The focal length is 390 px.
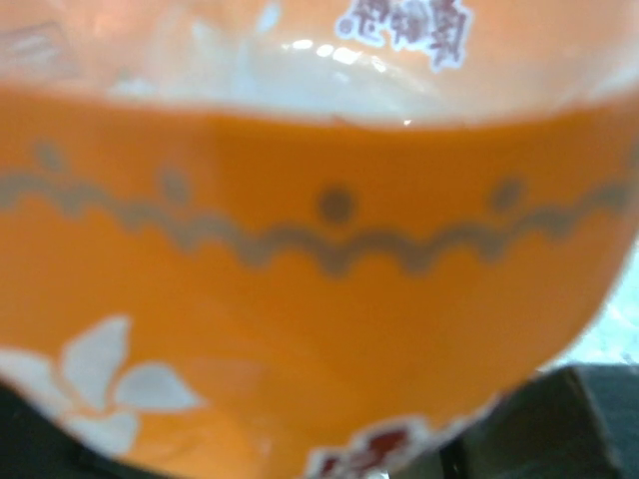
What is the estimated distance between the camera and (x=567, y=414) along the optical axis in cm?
3.7

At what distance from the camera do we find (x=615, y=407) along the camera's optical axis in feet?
0.105

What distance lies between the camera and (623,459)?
31mm

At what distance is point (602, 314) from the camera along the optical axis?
0.807 ft

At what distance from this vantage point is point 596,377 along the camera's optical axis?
35mm

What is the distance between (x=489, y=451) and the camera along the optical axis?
0.179ft

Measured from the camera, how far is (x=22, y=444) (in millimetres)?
48

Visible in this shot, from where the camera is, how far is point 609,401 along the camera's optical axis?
32 millimetres

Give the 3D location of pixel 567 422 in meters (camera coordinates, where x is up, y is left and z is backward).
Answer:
(-0.017, -0.024, -0.037)

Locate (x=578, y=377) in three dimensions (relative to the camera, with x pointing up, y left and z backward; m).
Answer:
(-0.013, -0.024, -0.036)

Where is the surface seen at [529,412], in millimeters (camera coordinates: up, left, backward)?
(-20, -25, -45)

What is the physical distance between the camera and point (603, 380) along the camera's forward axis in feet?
0.111
